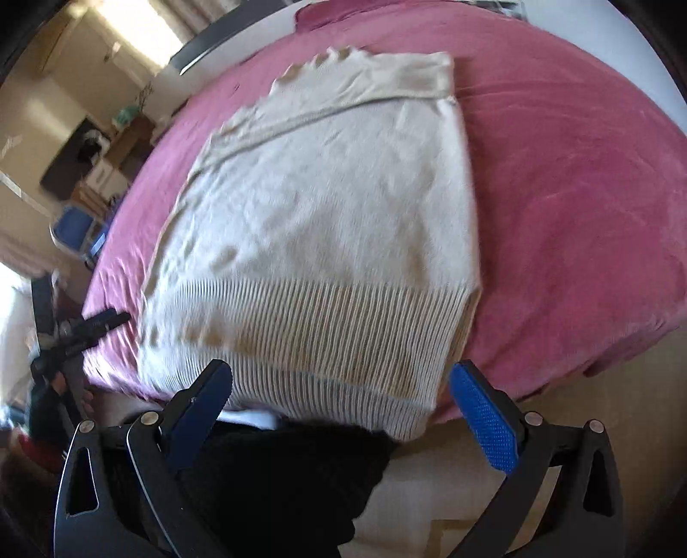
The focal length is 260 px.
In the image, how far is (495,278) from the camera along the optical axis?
0.20 metres

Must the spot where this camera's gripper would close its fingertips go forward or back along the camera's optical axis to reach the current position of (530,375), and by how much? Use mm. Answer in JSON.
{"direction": "forward", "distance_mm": 45}

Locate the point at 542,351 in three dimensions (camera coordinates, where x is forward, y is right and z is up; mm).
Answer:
(170, 162, -48)

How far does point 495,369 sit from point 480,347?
0.076ft

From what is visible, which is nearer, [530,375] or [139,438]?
[139,438]

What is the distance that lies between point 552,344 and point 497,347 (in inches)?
2.04

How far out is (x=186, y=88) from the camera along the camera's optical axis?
140.3cm

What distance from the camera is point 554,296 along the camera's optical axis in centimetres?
17.4

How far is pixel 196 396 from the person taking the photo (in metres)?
0.08

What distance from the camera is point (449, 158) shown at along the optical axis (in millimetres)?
235

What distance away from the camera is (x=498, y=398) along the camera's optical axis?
0.08 metres

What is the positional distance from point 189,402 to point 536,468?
0.11 m

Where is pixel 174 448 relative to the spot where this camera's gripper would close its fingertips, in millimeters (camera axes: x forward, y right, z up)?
(-70, -52, -11)

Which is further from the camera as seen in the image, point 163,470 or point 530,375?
point 530,375

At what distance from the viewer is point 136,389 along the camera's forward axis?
1.205 feet

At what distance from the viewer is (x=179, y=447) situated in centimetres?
6.2

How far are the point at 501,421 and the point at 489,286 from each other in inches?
6.37

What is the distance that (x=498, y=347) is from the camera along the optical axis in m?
0.18

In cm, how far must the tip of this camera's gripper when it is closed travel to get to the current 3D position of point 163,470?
9.7

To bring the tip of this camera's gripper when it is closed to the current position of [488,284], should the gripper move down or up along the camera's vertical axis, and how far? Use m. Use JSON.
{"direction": "up", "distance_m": 0.044}

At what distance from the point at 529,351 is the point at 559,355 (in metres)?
0.03

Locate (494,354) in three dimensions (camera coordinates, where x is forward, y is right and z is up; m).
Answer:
(0.184, 0.121, -0.049)

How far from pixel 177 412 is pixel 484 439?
0.348 feet

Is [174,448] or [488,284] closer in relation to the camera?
[174,448]

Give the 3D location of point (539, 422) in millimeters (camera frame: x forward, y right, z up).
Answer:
(61, 64, -42)
